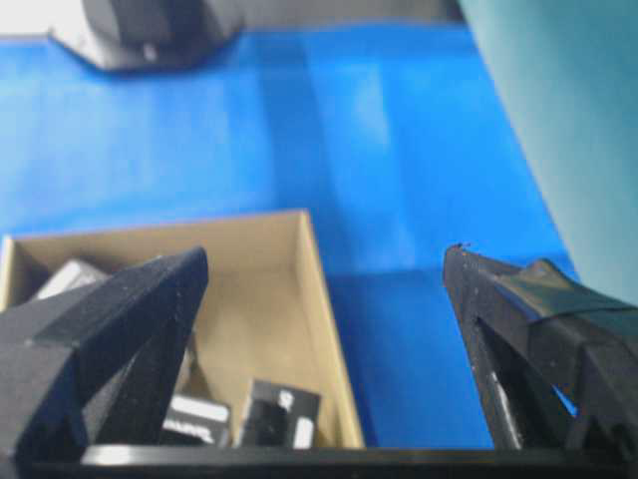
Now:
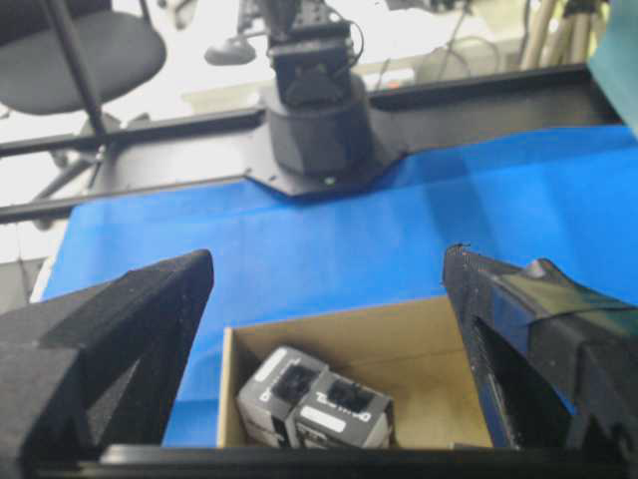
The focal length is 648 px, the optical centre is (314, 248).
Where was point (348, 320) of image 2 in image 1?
[153, 235]
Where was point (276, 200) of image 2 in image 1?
[85, 70]
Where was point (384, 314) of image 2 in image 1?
[194, 230]
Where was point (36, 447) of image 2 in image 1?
on the gripper
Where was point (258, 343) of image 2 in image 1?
[46, 255]
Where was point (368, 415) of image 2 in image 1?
hidden
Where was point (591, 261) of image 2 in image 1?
[417, 176]
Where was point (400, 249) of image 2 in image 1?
[223, 146]
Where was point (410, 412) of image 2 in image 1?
[216, 332]
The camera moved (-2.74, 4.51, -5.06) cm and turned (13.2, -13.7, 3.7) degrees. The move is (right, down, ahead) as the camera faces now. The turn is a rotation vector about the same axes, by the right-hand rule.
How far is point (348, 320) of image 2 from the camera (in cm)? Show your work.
Match in image 1: (153, 235)
Lens distortion: small
With the camera's turn undone = (153, 235) rotated by (-13.2, 13.7, -3.7) degrees = (314, 391)
Disparity in y = 391 − 320 = 71 px
Pixels from centre = 391 − 248 = 143 px
Depth = (focal length × move down − pixels from centre × move ahead) / disparity = (648 × 4.51 − 143 × (-5.06)) / 71 = (2922.48 − (-723.58)) / 71 = 3646.06 / 71 = 51.4 cm
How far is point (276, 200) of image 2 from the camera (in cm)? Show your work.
Match in image 1: (85, 70)
Lens distortion: small
With the camera's turn undone = (85, 70) rotated by (-13.2, 13.7, -3.7) degrees = (248, 238)
Disparity in y = 238 − 200 = 38 px
Pixels from centre = 238 − 248 = -10 px
Depth = (focal length × move down − pixels from centre × move ahead) / disparity = (648 × 4.51 − (-10) × (-5.06)) / 38 = (2922.48 − 50.6) / 38 = 2871.88 / 38 = 75.6 cm
